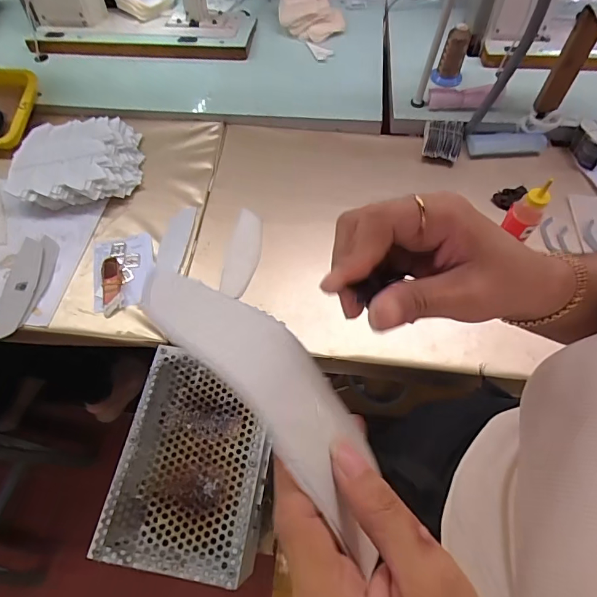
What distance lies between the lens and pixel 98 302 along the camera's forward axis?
701mm

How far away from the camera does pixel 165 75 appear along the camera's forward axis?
101.4 cm

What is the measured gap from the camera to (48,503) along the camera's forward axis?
1.270m

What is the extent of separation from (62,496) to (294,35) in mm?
1490

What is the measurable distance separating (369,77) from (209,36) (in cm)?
40.1

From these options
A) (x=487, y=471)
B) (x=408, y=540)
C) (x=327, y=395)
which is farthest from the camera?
(x=487, y=471)

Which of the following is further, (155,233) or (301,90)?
(301,90)

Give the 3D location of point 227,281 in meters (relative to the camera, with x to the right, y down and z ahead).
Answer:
(-0.122, -0.031, 0.709)

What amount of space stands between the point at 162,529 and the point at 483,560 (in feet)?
1.369

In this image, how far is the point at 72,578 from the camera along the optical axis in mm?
1132

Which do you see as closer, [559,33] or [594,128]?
[594,128]

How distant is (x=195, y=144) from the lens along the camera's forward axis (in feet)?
2.814

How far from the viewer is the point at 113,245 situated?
748mm

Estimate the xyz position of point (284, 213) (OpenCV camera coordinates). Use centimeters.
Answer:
(-2.6, -16.0, 76.3)

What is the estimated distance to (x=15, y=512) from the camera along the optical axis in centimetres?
122.0

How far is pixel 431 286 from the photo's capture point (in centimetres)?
19.3

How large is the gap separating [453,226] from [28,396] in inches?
56.76

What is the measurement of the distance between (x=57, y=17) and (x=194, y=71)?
1.208 ft

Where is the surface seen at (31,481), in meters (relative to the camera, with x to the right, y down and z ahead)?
(-0.811, 0.553, 1.247)

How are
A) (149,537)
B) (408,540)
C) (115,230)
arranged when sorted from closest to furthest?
(408,540)
(149,537)
(115,230)

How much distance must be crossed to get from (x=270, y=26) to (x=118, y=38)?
370 mm

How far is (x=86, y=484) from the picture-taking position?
52.10 inches
